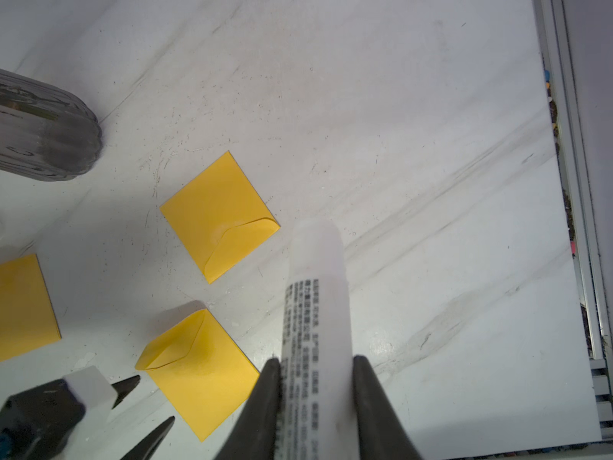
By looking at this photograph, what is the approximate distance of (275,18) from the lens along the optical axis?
0.310 meters

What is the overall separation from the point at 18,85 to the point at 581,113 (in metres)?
0.620

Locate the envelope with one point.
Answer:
[202, 382]

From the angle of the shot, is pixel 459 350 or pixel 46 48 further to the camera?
pixel 46 48

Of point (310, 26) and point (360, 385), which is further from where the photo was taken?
point (310, 26)

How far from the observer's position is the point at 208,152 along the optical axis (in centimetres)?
32.2

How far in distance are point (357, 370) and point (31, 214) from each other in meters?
0.461

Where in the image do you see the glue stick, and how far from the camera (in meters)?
[315, 278], 0.094 meters

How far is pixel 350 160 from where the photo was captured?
12.05 inches

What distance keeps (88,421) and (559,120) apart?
509mm

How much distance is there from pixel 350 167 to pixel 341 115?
2.32 inches

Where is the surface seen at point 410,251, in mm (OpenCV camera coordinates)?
(123, 23, 302)

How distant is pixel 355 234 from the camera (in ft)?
1.010

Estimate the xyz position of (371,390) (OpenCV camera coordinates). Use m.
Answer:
(0.019, 0.043, 0.075)

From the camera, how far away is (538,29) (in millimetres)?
288

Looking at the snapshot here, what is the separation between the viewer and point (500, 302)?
0.965 ft

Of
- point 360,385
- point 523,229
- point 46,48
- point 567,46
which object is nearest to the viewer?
point 360,385

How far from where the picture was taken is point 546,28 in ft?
0.957

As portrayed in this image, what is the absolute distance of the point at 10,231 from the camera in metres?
0.350
